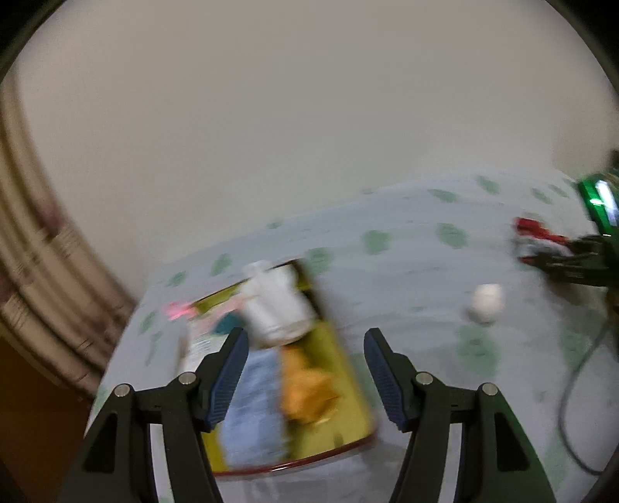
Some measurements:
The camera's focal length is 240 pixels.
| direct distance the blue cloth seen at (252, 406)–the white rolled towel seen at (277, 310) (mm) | 81 |
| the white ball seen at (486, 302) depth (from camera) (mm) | 172 |
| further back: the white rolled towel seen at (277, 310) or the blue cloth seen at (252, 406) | white rolled towel |
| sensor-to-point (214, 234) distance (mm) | 486 |
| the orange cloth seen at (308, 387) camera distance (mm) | 156 |
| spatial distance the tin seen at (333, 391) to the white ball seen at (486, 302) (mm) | 160 |
